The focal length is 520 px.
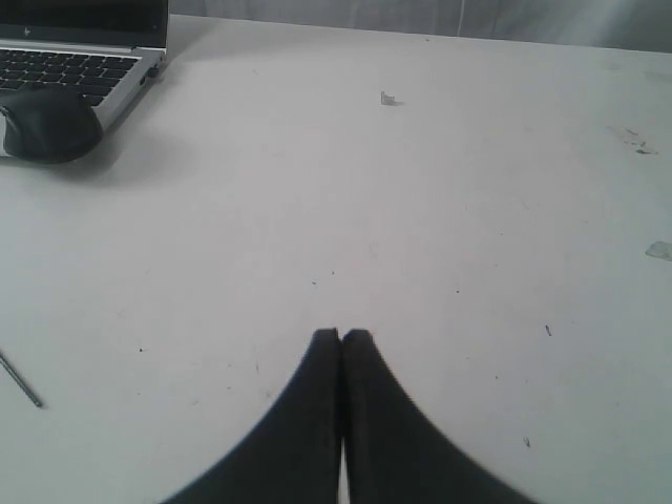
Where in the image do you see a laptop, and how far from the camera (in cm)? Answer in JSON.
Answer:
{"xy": [75, 63], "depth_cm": 49.4}

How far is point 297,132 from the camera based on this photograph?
0.459 meters

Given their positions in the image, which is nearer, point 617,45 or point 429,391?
point 429,391

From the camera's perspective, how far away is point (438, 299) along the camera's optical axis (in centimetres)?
31.0

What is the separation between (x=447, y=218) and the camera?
1.222 ft

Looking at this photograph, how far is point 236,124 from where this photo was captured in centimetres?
46.6

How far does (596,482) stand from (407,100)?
38.0cm

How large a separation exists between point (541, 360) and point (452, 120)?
0.897 ft

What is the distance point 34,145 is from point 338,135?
23.4 centimetres

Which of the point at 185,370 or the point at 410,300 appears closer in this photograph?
the point at 185,370

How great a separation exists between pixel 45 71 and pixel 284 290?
33.9cm

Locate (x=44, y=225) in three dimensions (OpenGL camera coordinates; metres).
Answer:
(-0.191, 0.002, -0.345)

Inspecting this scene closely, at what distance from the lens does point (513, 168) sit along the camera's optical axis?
43.0 centimetres

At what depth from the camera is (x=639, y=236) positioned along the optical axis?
0.367m

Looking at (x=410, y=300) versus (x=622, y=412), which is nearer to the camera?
(x=622, y=412)

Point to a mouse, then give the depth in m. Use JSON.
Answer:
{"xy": [47, 123], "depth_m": 0.366}

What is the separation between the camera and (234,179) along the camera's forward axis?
39.8cm

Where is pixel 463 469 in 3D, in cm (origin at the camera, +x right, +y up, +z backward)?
(1.6, -3.1, -6.6)

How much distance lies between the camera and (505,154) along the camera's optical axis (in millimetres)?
446
